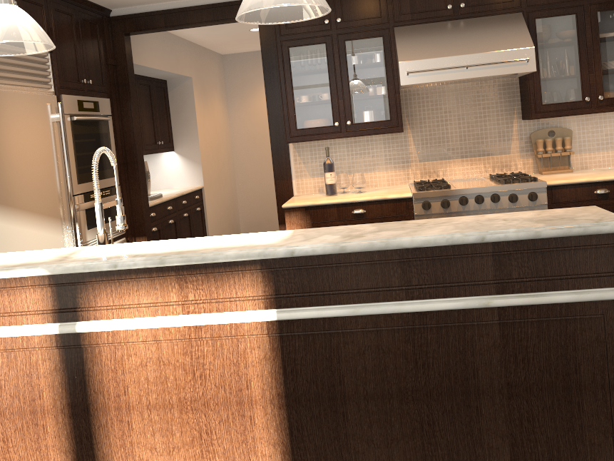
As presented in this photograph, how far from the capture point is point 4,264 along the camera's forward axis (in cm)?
204

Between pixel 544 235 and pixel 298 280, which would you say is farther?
pixel 298 280

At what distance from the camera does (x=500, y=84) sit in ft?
15.9

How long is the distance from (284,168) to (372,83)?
103cm

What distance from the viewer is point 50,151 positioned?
4.13m

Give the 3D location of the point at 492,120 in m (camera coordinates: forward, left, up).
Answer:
(4.89, -1.46, 0.87)

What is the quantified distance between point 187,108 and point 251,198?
202 cm

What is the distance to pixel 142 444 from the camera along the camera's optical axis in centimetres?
203

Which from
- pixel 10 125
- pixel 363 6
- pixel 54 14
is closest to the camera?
pixel 10 125

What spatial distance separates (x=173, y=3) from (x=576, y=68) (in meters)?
3.20

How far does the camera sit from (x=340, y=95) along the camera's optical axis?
4712mm

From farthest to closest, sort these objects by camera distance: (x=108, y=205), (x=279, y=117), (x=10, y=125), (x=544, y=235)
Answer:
(x=279, y=117)
(x=10, y=125)
(x=108, y=205)
(x=544, y=235)

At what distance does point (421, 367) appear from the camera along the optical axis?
1.88 meters

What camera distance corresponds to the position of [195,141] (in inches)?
285

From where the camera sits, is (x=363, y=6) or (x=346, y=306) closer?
(x=346, y=306)

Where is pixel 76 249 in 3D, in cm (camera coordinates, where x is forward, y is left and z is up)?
(220, 80, -6)

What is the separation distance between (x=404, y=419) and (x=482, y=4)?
3.53 m

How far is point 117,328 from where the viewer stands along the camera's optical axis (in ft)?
6.39

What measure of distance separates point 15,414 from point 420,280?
1.34 metres

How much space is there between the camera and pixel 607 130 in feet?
15.8

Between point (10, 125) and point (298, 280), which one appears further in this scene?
point (10, 125)

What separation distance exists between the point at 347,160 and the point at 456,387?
11.1 ft

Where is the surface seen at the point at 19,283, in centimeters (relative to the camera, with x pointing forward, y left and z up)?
(198, 89, -16)
